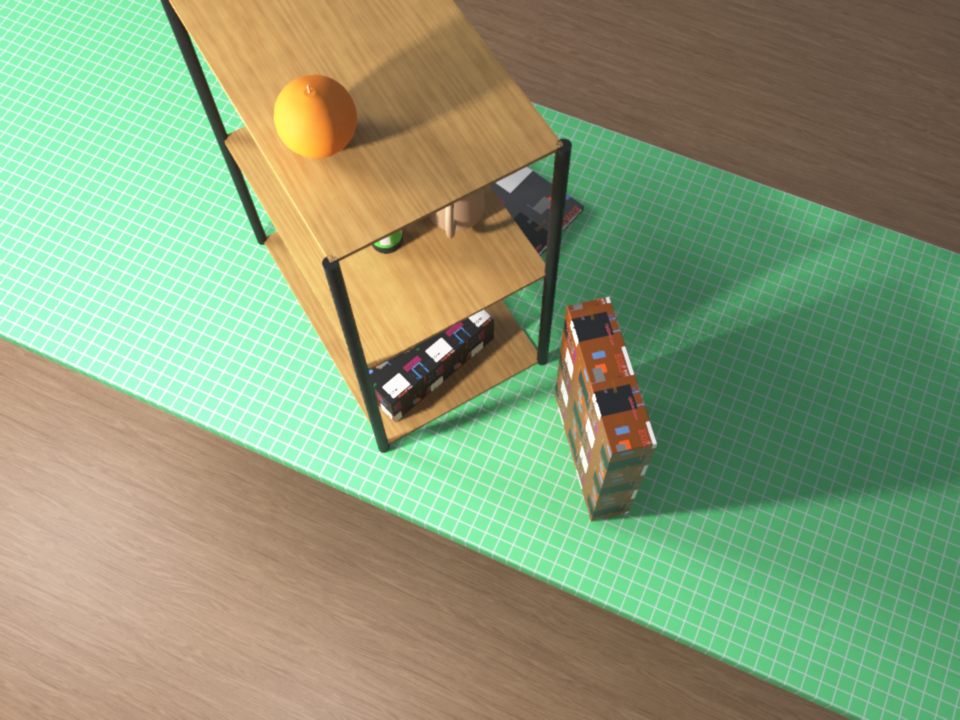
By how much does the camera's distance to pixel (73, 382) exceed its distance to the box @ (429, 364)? 1.08 meters
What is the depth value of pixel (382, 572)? 2.35 meters
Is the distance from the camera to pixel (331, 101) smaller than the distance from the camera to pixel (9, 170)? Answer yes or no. yes
